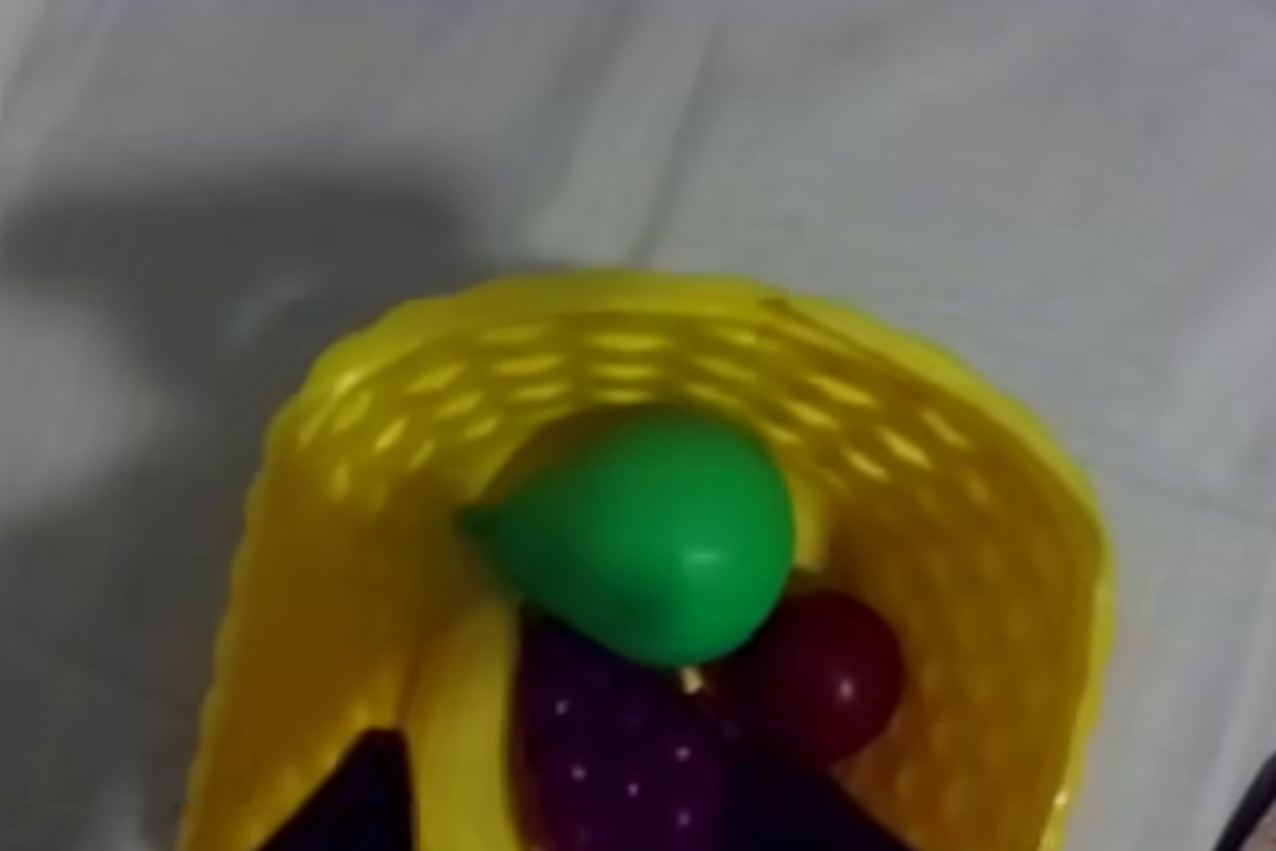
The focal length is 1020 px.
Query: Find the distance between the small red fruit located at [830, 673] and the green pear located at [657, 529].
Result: Around 6.6 centimetres, point to point.
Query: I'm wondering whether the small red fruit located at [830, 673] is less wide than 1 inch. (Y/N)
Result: N
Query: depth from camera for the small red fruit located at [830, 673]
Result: Depth: 27.3 centimetres.
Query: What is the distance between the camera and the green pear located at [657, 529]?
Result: About 26.3 centimetres.
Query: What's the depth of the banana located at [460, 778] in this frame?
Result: 28.6 centimetres from the camera.
